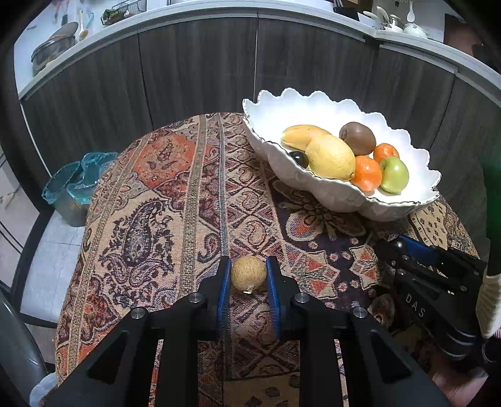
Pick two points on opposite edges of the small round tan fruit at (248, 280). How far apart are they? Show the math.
True size ≈ 2.4 cm
Endpoints: (248, 255), (248, 294)
Size in pixels = 294 − 255 = 39 px
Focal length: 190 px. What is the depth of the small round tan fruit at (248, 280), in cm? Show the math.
Depth = focal length × true size / size in pixels = 190 × 2.4 / 39 = 11.7 cm
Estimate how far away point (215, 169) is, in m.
0.23
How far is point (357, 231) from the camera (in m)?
0.18
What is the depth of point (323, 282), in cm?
14.4
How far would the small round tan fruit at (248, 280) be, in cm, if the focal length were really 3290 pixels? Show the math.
Depth = focal length × true size / size in pixels = 3290 × 2.4 / 39 = 202.5 cm
